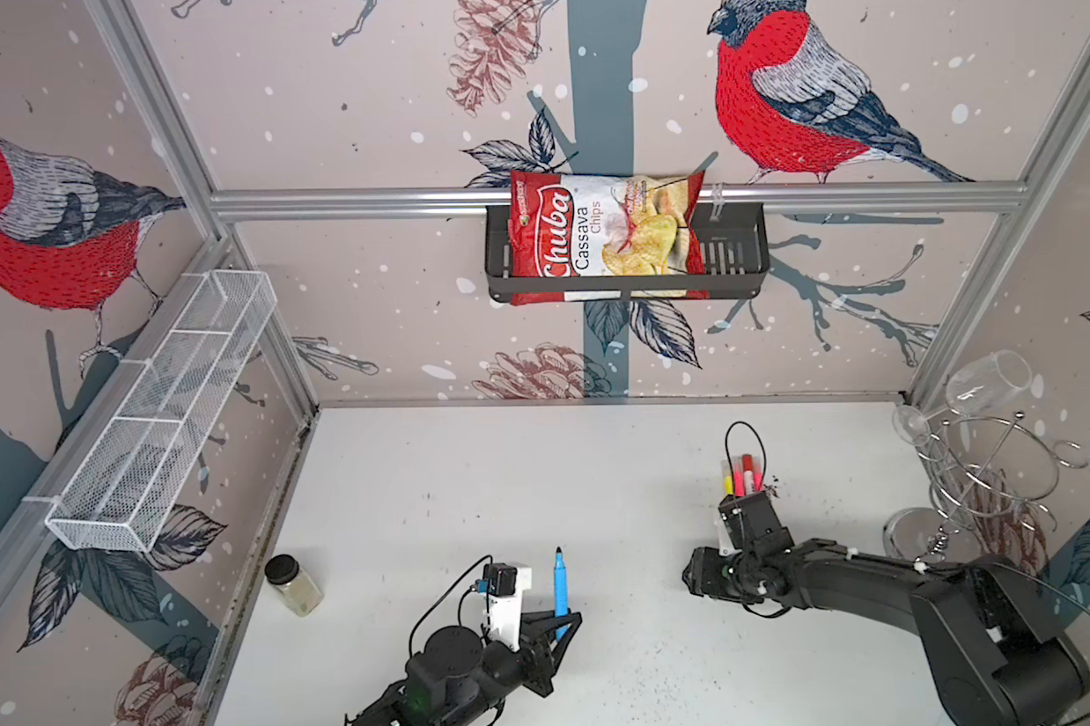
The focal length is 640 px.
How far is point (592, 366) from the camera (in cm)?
122.9
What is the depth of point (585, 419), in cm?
126.8
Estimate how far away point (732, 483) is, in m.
1.098
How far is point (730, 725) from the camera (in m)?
0.852
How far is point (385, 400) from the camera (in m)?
1.268
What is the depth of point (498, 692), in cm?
68.0
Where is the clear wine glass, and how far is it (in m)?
(1006, 371), 0.822 m
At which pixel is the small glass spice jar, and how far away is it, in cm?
(287, 576), 88.4 cm
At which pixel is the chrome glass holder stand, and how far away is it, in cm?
(993, 474), 103.2 cm
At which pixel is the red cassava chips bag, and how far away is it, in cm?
(572, 237), 89.9 cm
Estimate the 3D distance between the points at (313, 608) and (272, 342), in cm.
48.5
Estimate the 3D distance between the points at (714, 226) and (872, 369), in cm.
48.1
